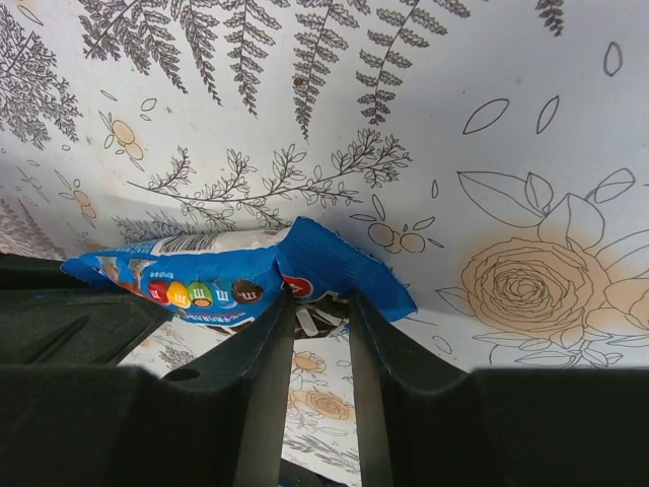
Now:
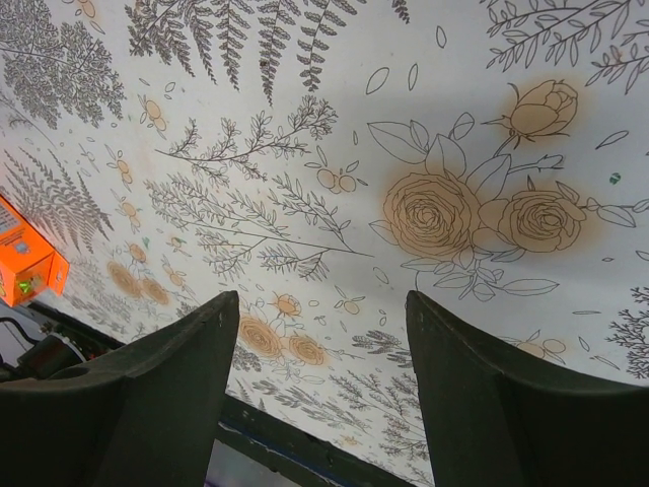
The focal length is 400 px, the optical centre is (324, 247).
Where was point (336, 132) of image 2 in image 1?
[405, 180]
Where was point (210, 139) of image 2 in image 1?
[209, 175]
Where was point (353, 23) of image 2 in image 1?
[460, 31]
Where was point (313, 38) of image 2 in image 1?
[388, 49]
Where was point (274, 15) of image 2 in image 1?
[323, 12]
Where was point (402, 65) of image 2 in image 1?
[532, 97]
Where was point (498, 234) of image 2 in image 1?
[627, 317]
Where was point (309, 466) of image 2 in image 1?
out of view
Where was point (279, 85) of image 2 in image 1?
[322, 113]
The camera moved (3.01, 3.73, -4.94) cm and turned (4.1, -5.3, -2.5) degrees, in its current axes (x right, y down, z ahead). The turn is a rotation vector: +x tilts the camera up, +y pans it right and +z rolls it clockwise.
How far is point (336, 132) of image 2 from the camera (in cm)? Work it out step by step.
In image 1: (405, 180)
Lens distortion: small
With the camera's turn undone = (405, 180) rotated by (-4.1, 5.3, 2.5) degrees = (446, 212)
Parallax in x = 446 - 336 = 110 px
Pixels from centre = 446 - 324 = 122 px
Depth = (focal length * move right - pixels from centre * move ahead) / parallax = (400 * 3.01 - 122 * (-4.94)) / 110 = (1204 - (-602.68)) / 110 = 1806.68 / 110 = 16.4 cm
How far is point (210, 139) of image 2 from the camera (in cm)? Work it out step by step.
In image 1: (209, 175)
Lens distortion: small
With the camera's turn undone = (209, 175) rotated by (-4.1, 5.3, 2.5) degrees = (252, 201)
Parallax in y = 201 - 139 = 62 px
Pixels from centre = 201 - 247 = -46 px
Depth = (focal length * move down - pixels from centre * move ahead) / parallax = (400 * 3.73 - (-46) * (-4.94)) / 62 = (1492 - 227.24) / 62 = 1264.76 / 62 = 20.4 cm
